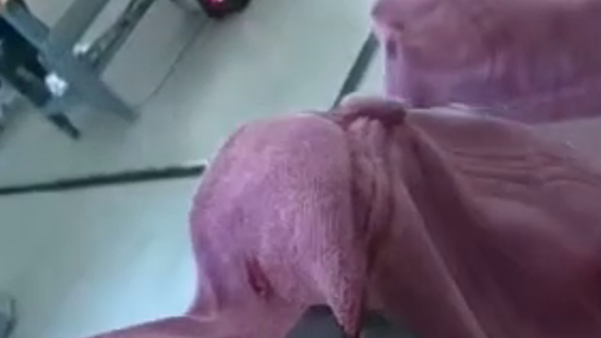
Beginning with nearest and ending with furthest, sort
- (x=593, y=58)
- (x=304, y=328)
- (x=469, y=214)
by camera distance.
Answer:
(x=304, y=328) < (x=469, y=214) < (x=593, y=58)

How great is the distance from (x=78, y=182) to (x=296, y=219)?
356.0 centimetres

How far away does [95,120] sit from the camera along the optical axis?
155.80 inches

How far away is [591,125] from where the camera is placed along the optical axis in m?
0.356

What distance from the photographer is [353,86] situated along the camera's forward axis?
2.489m

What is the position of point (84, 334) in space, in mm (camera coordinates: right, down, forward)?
(-784, 602, 2464)

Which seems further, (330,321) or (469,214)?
(469,214)

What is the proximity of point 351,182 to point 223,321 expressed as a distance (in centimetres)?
3.3

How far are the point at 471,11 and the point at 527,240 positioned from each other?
0.819 feet

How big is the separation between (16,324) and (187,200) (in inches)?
37.27

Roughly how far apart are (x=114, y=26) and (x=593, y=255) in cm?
387.1

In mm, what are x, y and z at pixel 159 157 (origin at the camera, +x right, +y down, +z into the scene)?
(-627, -48, 3088)

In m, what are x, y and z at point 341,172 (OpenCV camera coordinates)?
(0.007, 0.001, 0.121)

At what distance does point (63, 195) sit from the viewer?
3.507 m

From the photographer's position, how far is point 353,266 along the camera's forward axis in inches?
4.35

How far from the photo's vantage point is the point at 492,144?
0.147 metres

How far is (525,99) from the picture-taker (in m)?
0.364

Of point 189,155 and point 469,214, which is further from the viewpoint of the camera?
point 189,155

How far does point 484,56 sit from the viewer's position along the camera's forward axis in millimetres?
357

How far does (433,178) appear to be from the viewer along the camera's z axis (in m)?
0.134

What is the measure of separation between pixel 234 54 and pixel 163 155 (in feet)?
2.077

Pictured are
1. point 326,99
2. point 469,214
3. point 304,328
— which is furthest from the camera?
point 326,99

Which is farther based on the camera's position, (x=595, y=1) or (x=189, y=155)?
(x=189, y=155)
